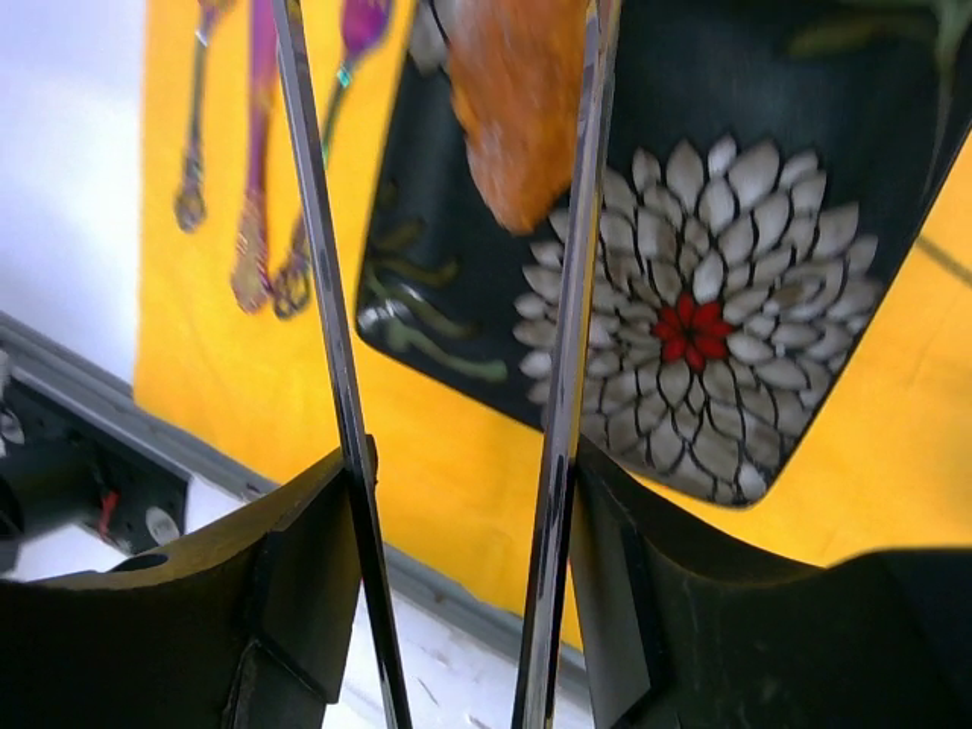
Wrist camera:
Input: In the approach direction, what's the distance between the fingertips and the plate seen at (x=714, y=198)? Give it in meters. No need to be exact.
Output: 0.10 m.
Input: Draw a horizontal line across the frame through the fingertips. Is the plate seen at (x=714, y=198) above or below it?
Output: Above.
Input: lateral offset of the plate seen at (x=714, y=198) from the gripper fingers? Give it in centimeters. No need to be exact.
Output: Right by 9 cm.
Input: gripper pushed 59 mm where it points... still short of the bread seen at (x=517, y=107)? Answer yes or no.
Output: Yes.
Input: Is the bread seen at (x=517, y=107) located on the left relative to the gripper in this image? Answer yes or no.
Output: No.
